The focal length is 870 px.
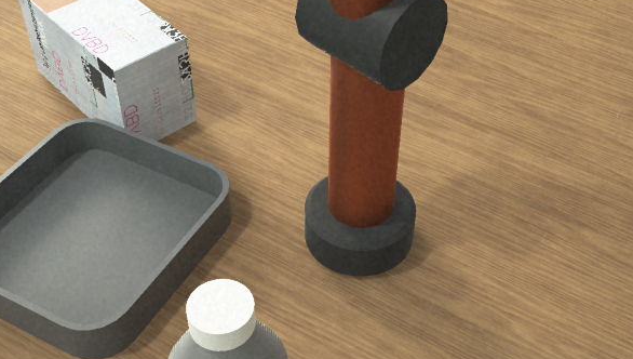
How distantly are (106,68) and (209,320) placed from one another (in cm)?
30.7

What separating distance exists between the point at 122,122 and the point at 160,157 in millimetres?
40

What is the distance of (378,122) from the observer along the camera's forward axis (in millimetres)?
523

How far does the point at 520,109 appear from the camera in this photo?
731 millimetres

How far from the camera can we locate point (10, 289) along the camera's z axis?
0.593m

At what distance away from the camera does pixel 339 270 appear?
23.62 inches

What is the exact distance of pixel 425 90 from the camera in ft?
2.455

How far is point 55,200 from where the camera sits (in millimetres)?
650

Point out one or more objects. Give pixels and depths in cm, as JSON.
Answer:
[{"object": "box", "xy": [109, 52], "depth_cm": 64.4}, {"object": "tray", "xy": [85, 236], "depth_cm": 62.6}]

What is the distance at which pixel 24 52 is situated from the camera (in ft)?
2.564

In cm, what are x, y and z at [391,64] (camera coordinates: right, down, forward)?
(4.1, -6.3, 47.4)

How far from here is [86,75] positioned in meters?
0.674

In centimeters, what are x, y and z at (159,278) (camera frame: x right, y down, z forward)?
(-10.1, 6.3, 56.7)

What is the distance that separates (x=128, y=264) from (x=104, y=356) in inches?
2.90
